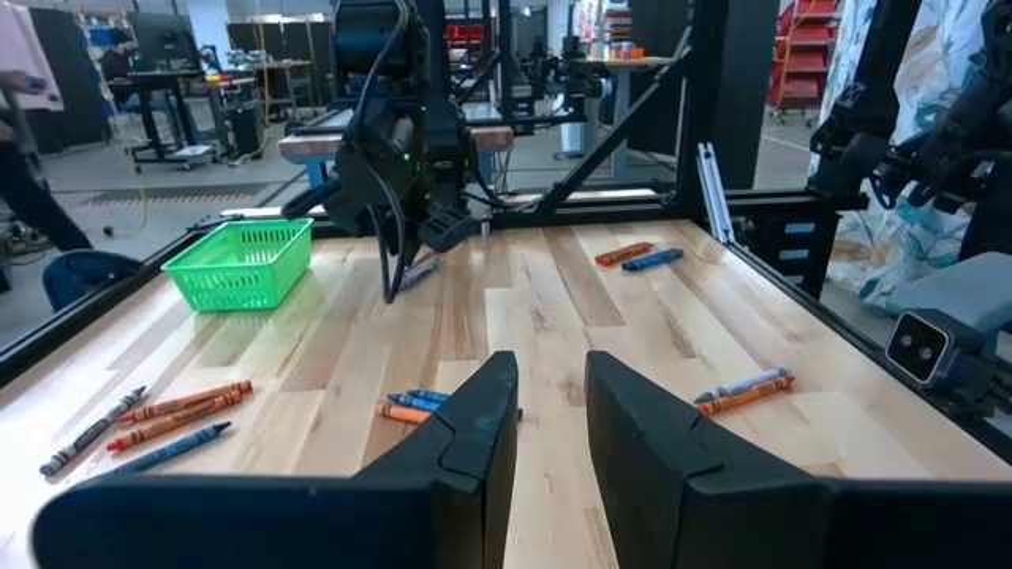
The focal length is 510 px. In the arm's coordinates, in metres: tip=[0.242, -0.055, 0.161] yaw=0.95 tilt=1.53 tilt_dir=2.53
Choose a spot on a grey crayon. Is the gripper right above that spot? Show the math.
Grey crayon: at (65, 455)
Going straight down, the gripper lands: below the image
Gap right in the image ~ -0.317 m
Gap up in the image ~ 0.177 m
Image right, in the arm's axes = (cos(yaw), sin(yaw)) = (cos(0.95), sin(0.95)) = (0.582, 0.813)
Image up, in the arm's axes = (-sin(yaw), cos(yaw)) = (-0.813, 0.582)
Move = gap right * image right + gap up * image up = -0.317 * (0.582, 0.813) + 0.177 * (-0.813, 0.582) = (-0.328, -0.155) m
Goal = tip + move = (0.242, -0.055) + (-0.328, -0.155) = (-0.086, -0.210) m
Distance to move = sqrt((-0.328)**2 + (-0.155)**2) = 0.363 m
Lined up (within 0.02 m)? 0.363 >= 0.02, so no
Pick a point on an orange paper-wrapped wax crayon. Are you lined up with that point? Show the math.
Orange paper-wrapped wax crayon: at (778, 384)
Going straight down, the gripper lands: below the image
Gap right in the image ~ 0.187 m
Gap up in the image ~ 0.240 m
Image right, in the arm's axes = (cos(yaw), sin(yaw)) = (cos(0.95), sin(0.95)) = (0.582, 0.813)
Image up, in the arm's axes = (-sin(yaw), cos(yaw)) = (-0.813, 0.582)
Move = gap right * image right + gap up * image up = 0.187 * (0.582, 0.813) + 0.240 * (-0.813, 0.582) = (-0.086, 0.292) m
Goal = tip + move = (0.242, -0.055) + (-0.086, 0.292) = (0.156, 0.237) m
Distance to move = sqrt((-0.086)**2 + 0.292**2) = 0.304 m
Lined up (within 0.02 m)? 0.304 >= 0.02, so no
